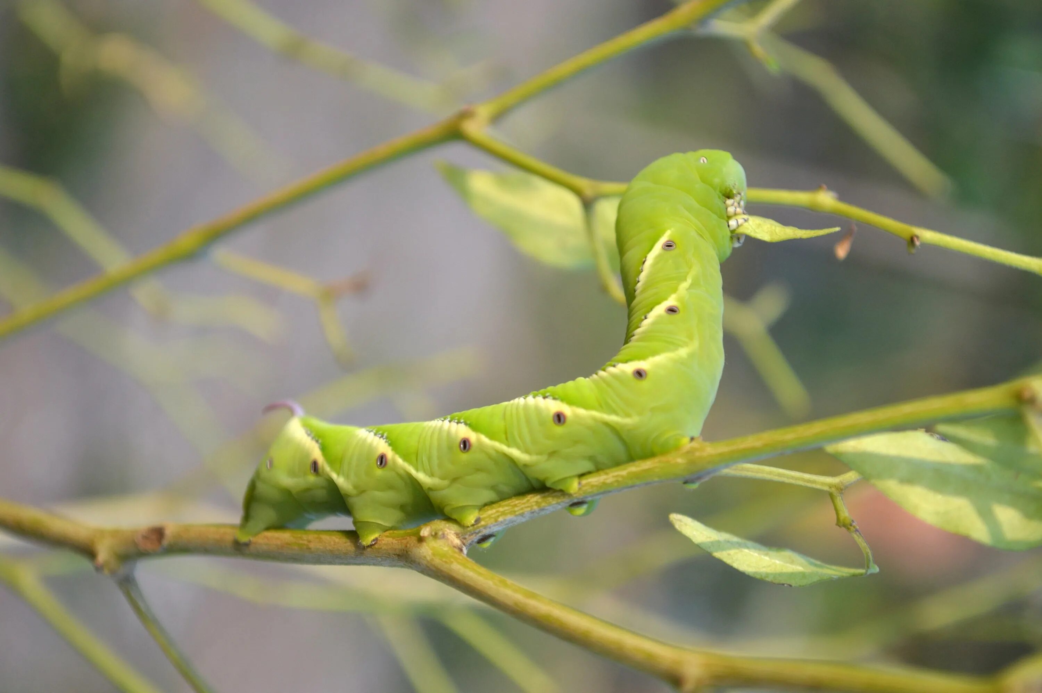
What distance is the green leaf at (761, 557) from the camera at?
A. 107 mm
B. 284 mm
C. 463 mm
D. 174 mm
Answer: A
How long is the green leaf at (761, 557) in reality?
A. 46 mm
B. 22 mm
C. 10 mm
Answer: B
